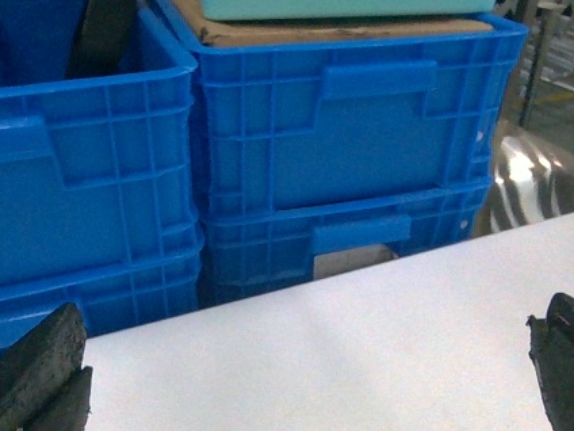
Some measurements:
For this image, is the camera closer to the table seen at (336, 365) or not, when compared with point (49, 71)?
Yes.
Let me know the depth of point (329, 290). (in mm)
Depth: 500 millimetres.
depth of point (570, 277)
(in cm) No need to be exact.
Its depth is about 53 centimetres.
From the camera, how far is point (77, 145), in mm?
I'd say 372 millimetres.
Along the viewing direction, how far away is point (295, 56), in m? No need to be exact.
Its depth is about 0.44 metres.
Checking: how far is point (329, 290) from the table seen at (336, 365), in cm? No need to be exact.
I get 9 centimetres.
